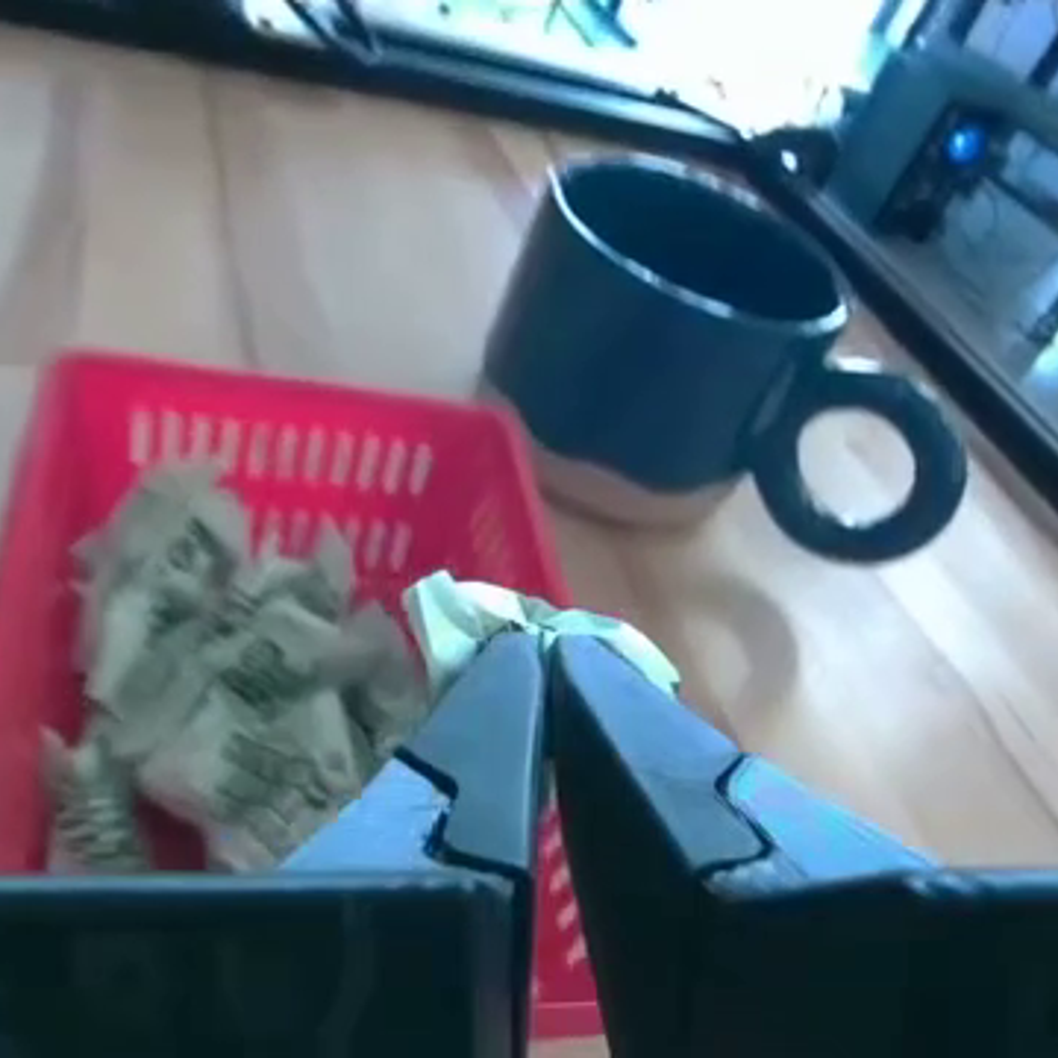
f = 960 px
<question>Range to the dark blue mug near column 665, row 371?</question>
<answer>About 27.9 centimeters</answer>
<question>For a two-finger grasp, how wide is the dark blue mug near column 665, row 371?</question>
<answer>About 14.7 centimeters</answer>
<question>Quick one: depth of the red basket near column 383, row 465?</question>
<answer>About 24.6 centimeters</answer>
